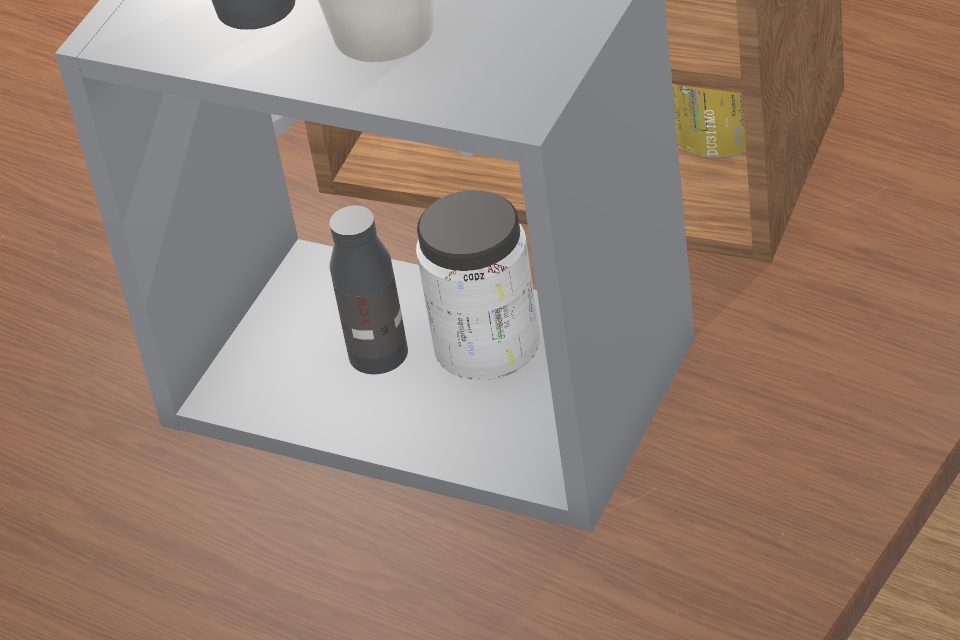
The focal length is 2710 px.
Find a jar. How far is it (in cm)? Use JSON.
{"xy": [477, 285], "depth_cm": 179.6}
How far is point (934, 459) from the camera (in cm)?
178.2
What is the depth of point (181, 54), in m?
1.653
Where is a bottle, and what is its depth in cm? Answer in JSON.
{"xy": [366, 293], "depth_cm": 183.0}
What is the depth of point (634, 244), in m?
1.733
